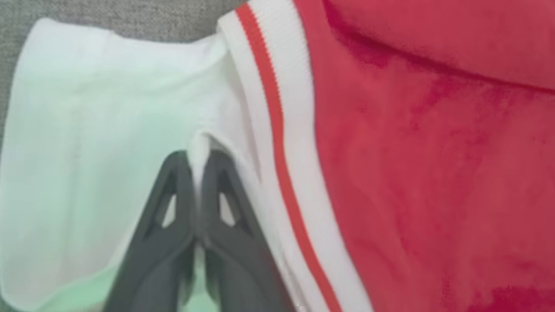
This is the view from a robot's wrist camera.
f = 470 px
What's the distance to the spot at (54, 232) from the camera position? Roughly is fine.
around 11 centimetres
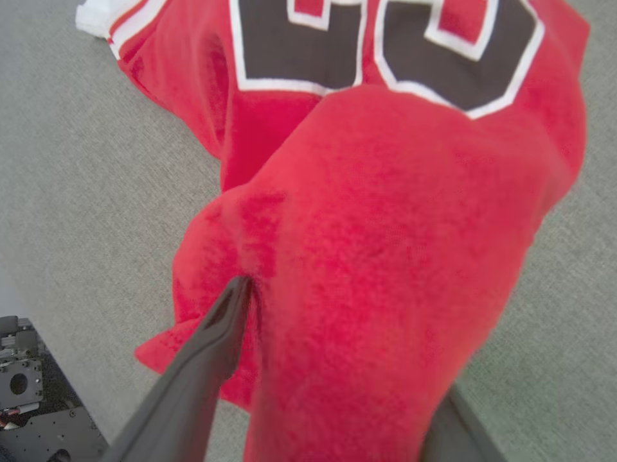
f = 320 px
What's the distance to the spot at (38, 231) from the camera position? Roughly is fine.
around 17 centimetres
